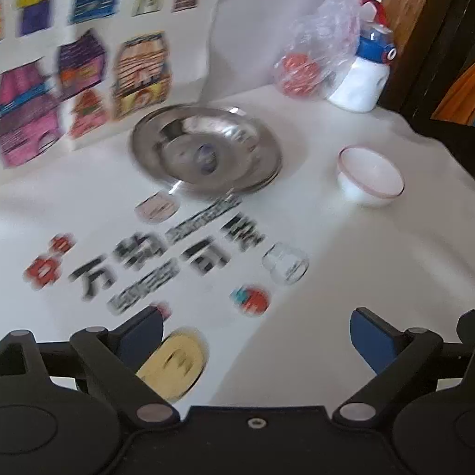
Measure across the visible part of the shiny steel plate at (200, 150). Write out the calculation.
True span ≈ 16.5 cm
Opposite edges: (129, 145), (281, 156)
Apparent span = √((281 - 129)² + (156 - 145)²) = 152 px
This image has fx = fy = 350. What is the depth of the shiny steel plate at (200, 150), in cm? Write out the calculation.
Distance from the camera = focal length × true span / apparent span = 350 × 16.5 / 152 = 38.0 cm
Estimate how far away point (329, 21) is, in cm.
44.8
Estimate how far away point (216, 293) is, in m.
0.288
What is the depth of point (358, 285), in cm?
32.9
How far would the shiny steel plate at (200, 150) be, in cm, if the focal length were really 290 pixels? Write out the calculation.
Distance from the camera = focal length × true span / apparent span = 290 × 16.5 / 152 = 31.5 cm
